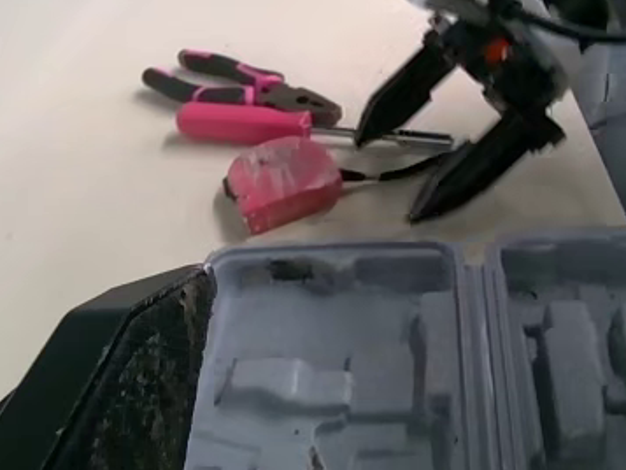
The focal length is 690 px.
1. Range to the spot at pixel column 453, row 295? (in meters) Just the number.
0.284
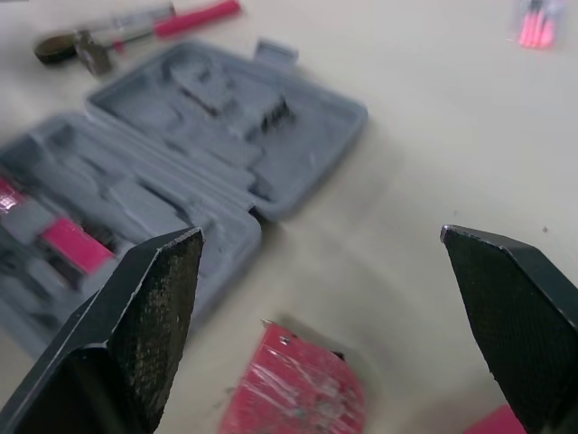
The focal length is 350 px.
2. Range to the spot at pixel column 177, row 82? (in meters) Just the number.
0.314
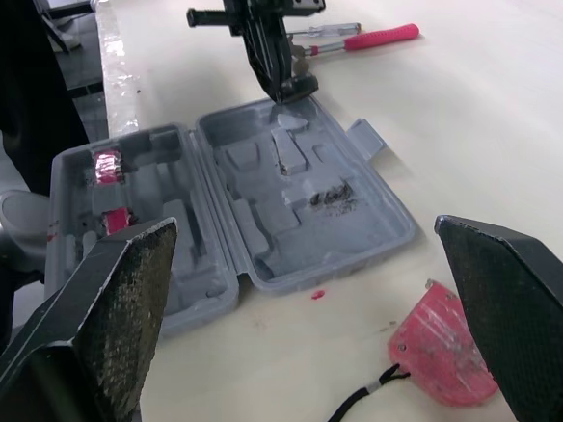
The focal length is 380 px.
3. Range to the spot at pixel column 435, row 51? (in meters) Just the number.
0.451
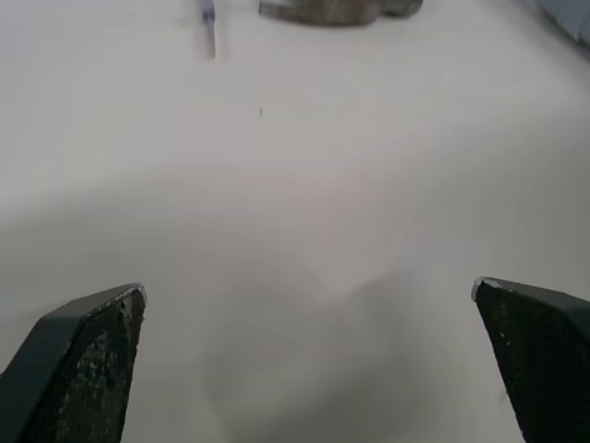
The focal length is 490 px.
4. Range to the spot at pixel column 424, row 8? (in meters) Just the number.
0.258
